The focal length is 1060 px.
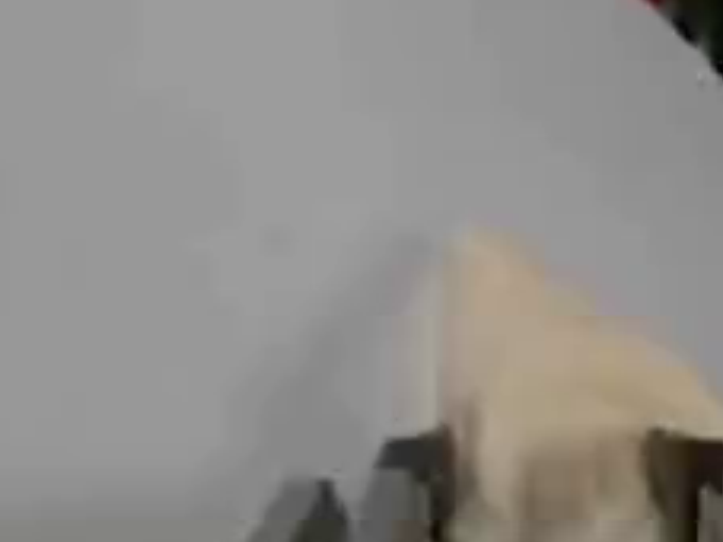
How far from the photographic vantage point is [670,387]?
0.321 meters

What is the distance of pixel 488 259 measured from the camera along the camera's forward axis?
290mm

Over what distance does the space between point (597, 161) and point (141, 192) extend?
8.62 inches

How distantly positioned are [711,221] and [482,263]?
7.57 inches

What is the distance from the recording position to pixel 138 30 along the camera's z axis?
0.831ft

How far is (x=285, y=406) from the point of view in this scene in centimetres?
21.6

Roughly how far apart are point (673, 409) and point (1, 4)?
0.214m

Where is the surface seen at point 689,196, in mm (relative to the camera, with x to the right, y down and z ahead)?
(141, -32, 438)

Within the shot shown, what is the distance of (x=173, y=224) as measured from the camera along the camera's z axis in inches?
8.82

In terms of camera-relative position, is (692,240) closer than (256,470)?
No

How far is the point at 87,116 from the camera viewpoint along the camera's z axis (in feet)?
0.741

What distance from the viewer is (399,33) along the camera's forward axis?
34.4 centimetres

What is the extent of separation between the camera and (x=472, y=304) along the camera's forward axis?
0.900 ft

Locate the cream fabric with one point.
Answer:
[543, 400]

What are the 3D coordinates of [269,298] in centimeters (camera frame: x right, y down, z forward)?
(-1.9, 0.6, 23.0)

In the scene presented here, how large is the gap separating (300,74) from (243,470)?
0.128 meters

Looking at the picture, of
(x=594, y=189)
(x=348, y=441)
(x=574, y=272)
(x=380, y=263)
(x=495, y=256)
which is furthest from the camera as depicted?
(x=594, y=189)

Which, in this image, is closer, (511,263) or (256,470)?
(256,470)
